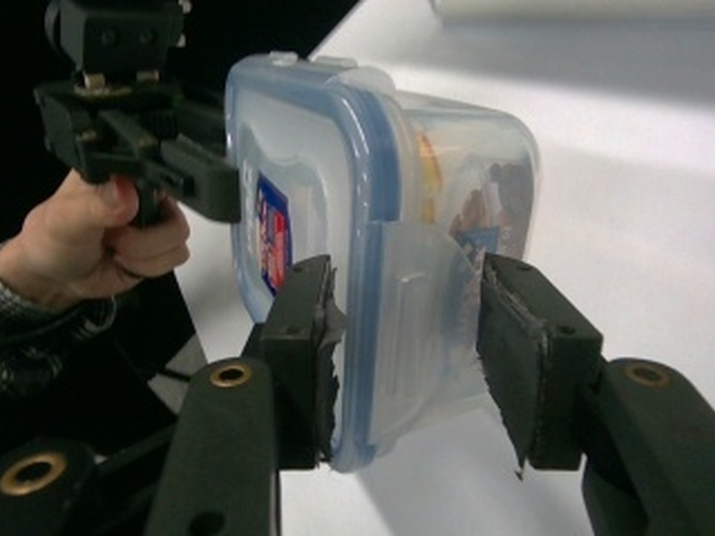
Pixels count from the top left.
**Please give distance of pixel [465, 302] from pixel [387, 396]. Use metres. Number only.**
0.028

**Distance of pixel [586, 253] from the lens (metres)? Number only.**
0.190

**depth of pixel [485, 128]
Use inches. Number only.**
4.6

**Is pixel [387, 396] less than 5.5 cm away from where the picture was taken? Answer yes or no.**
No.

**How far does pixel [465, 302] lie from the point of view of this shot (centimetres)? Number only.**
11.1

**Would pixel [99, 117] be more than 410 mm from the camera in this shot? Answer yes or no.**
No.

